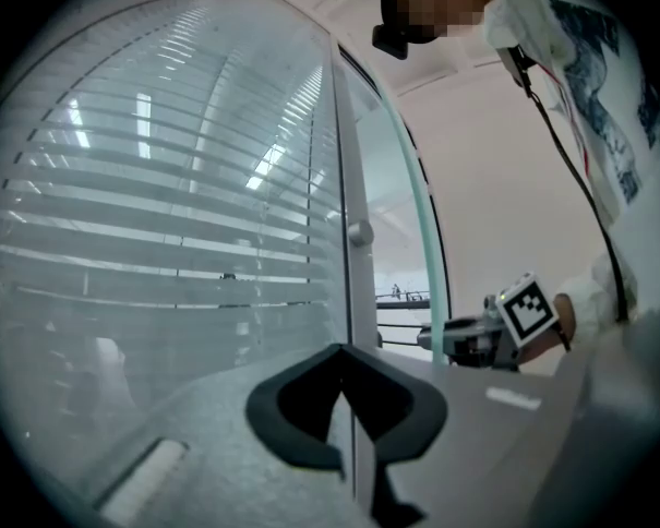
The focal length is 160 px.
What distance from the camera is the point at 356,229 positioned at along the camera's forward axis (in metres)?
0.172

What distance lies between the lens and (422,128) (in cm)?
106.6

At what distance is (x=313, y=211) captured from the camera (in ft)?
0.510

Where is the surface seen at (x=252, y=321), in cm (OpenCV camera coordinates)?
(-5.2, 3.9, 10.2)

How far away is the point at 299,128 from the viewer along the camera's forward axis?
0.527 ft

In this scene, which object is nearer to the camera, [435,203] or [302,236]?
[302,236]

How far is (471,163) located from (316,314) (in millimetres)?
1510

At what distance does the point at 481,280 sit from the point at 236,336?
4.055 feet

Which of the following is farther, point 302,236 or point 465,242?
point 465,242

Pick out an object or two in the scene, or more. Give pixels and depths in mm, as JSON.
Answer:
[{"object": "post", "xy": [349, 205], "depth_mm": 181}]

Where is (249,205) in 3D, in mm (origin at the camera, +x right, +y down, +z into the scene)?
(-62, -45, 115)

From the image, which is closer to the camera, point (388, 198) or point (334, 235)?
point (334, 235)

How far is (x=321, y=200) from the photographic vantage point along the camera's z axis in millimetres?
164

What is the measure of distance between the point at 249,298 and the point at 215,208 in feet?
0.217

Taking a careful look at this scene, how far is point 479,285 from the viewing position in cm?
81.1

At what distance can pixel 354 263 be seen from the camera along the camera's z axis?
17.0cm

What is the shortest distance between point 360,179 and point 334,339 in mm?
205

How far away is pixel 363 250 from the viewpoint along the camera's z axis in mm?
185
